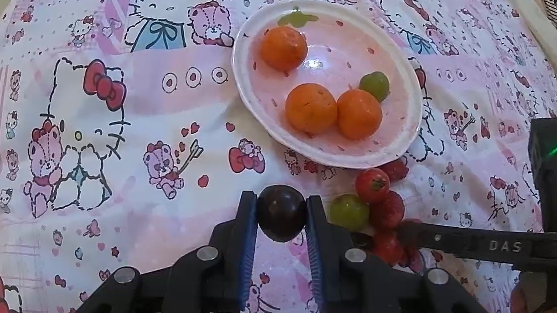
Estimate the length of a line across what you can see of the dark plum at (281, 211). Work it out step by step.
Physical size ≈ 2.5 cm
Edge pixels: (281, 184), (281, 242)
Apparent size = 242 - 184 = 58 px
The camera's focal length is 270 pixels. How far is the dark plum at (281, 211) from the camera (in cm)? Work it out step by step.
Depth = focal length · physical size / apparent size = 270 · 2.5 / 58 = 11.6 cm
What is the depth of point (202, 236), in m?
0.168
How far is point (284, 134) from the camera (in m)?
0.213
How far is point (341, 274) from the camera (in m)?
0.071
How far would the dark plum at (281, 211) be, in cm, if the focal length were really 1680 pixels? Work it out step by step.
Depth = focal length · physical size / apparent size = 1680 · 2.5 / 58 = 72.4 cm
